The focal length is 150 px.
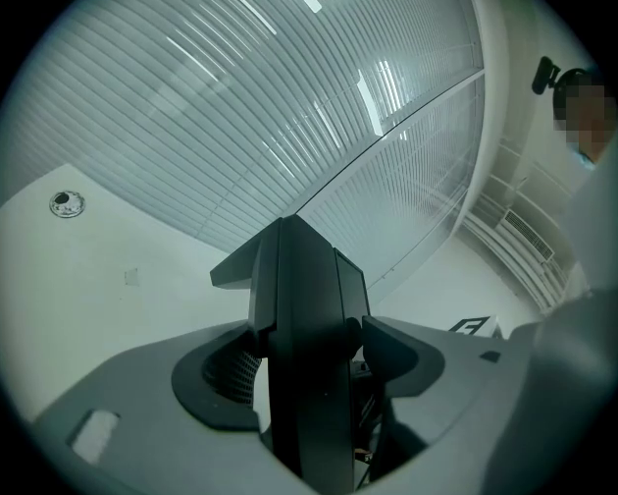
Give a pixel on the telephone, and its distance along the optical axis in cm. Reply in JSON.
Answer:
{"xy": [308, 332], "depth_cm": 8.5}

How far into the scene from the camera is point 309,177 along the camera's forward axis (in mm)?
370

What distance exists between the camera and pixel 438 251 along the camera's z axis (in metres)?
1.835

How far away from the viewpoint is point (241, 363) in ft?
0.240

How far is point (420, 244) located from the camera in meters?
1.161

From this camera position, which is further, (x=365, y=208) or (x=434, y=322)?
(x=434, y=322)

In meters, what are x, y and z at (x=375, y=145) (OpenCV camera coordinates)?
(0.183, -0.281, 0.342)

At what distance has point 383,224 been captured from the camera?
659mm

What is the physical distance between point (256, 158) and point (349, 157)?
24.4 centimetres

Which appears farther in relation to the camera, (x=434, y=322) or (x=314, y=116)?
(x=434, y=322)

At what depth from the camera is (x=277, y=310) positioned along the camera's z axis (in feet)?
0.278

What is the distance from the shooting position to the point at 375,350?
0.089 meters

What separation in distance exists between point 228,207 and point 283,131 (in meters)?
0.213

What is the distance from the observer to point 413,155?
45.6cm

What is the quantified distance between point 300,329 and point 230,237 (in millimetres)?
368

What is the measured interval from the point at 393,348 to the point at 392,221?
0.741 meters

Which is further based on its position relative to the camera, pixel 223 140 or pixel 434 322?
pixel 434 322

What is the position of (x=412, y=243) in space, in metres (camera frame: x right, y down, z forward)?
(0.821, -0.036, 1.037)
